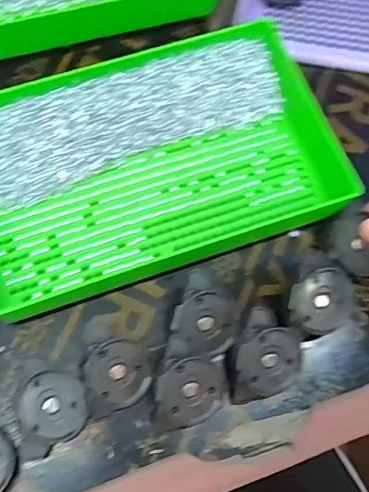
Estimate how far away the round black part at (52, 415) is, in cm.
28.0
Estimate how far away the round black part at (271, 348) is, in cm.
29.3
